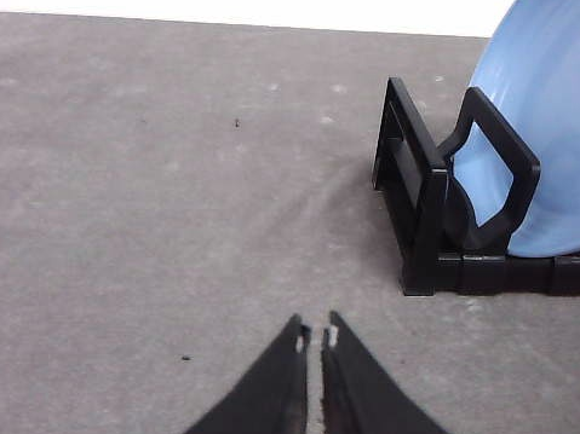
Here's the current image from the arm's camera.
The point at (113,317) is at a depth of 10.9 inches.
In this image, the depth of the point at (537,6) is roughly 14.0 inches.
From the camera, the point at (477,285) is more distant than the point at (339,391) by 8.1 inches.
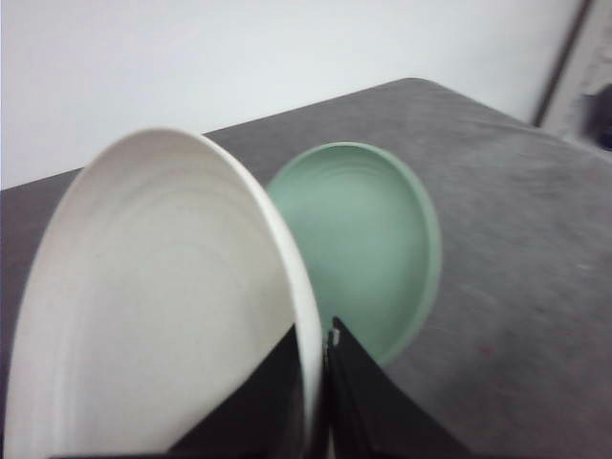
The point at (568,260) is at a depth of 21.2 inches.
In this image, the depth of the point at (579,290) is roughly 19.7 inches.
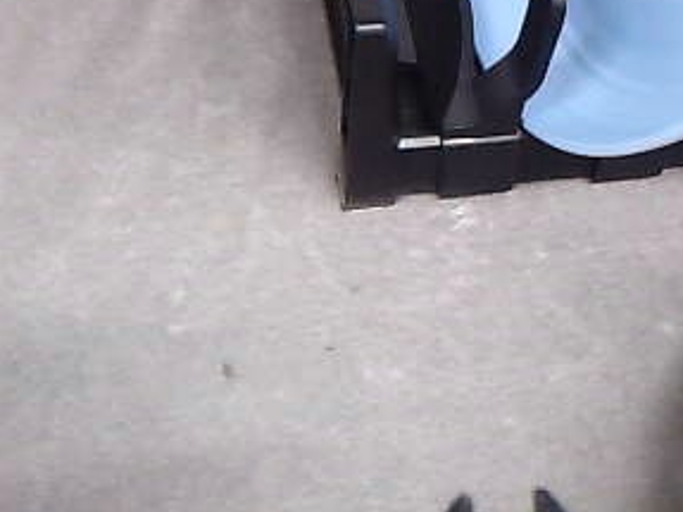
The point at (677,256) is at a depth of 12.9 inches.
In this image, the depth of the point at (196,153) is roughly 13.4 inches.
